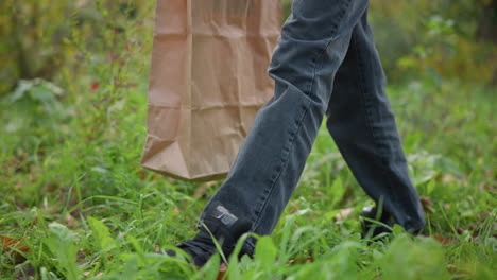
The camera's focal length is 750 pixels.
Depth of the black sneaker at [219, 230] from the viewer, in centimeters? About 195.2 centimeters.
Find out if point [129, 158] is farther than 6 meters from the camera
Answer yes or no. No.
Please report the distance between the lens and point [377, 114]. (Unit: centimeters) About 233.1 centimeters.
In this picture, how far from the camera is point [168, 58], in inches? About 87.9 inches.
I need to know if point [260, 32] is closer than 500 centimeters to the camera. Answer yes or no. Yes.
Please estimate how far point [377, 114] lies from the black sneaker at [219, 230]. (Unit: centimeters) About 68.9 centimeters.
